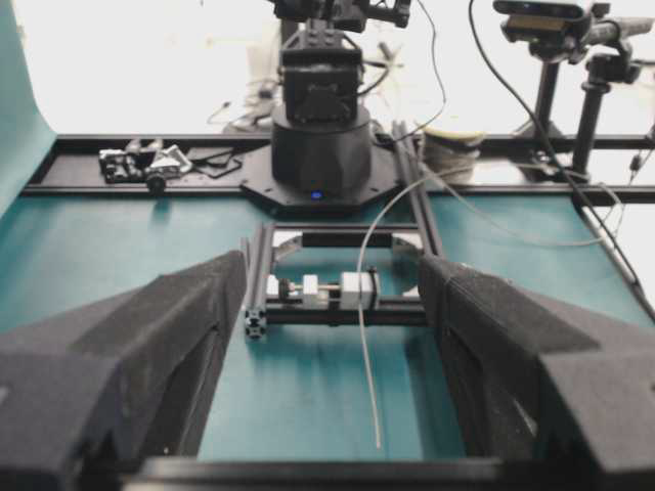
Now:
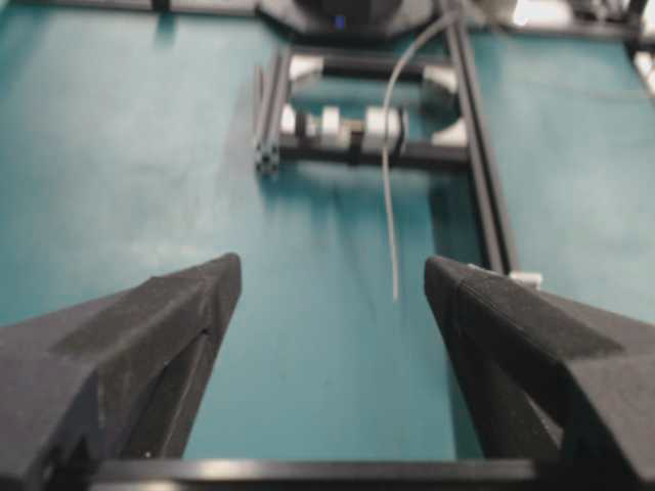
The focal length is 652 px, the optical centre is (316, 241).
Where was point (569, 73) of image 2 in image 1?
[524, 226]
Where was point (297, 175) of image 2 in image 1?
[283, 337]
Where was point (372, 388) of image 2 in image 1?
out of view
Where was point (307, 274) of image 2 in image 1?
[296, 428]
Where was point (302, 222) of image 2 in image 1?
[289, 379]
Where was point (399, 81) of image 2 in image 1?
[372, 245]
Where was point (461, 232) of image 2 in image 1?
[436, 379]
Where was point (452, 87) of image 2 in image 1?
[419, 244]
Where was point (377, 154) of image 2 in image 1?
[353, 310]
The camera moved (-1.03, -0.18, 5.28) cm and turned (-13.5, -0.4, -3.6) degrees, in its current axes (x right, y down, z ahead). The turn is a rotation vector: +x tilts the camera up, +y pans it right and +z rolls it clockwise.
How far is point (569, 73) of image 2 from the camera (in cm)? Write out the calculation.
Same point in image 1: (524, 226)
Lens distortion: small
Corrected for the turn = (524, 226) rotated by (13.5, 0.4, 3.6) degrees = (541, 82)
Shift in x = 541 − 569 = -28 px
Pixels from centre = 541 − 316 = 225 px
Depth = (focal length × move right − pixels from centre × move ahead) ÷ shift = (652 × (-1.03) − 225 × 5.28) ÷ (-28) = (-671.56 − 1188) ÷ (-28) = -1859.56 ÷ (-28) = 66.4 cm
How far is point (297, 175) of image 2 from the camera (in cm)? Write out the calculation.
Same point in image 1: (283, 337)
Lens distortion: small
Corrected for the turn = (283, 337) rotated by (13.5, 0.4, 3.6) degrees = (287, 181)
Shift in x = 287 − 297 = -10 px
Pixels from centre = 287 − 316 = -29 px
Depth = (focal length × move right − pixels from centre × move ahead) ÷ shift = (652 × (-1.03) − (-29) × 5.28) ÷ (-10) = (-671.56 − (-153.12)) ÷ (-10) = -518.44 ÷ (-10) = 51.8 cm
